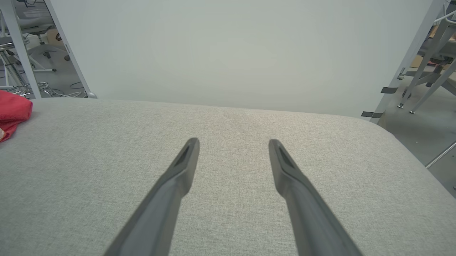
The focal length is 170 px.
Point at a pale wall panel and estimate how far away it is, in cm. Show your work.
Pixel: (228, 53)
Edge pixels: (76, 60), (412, 60)
Apparent span = 412 - 76 = 336 px
Actual span ≈ 120.5 cm
Depth = focal length × actual span / apparent span = 170 × 120.5 / 336 = 61.0 cm
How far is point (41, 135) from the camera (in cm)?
34.3
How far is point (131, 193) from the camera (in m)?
0.24
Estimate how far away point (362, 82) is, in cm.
54.7
